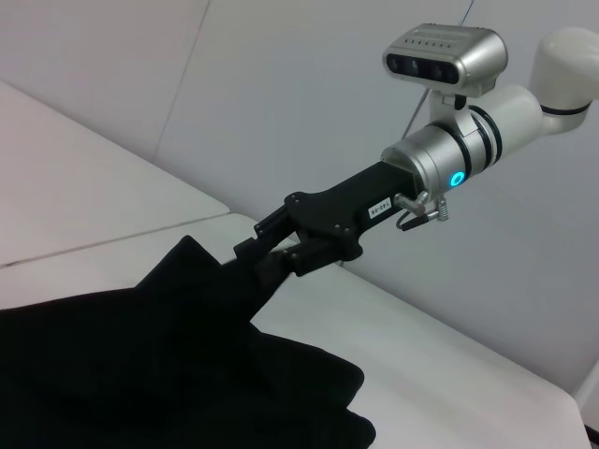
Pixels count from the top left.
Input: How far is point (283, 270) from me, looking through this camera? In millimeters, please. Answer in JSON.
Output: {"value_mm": 441}
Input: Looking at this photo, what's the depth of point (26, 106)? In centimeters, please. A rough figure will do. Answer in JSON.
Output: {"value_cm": 99}
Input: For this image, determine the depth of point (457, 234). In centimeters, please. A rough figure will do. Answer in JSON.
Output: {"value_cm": 87}
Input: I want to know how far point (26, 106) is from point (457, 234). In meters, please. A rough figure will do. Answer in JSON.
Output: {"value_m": 0.75}
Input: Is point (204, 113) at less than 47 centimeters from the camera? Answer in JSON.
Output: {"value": false}
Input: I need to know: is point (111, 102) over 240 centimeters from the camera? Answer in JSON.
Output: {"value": false}
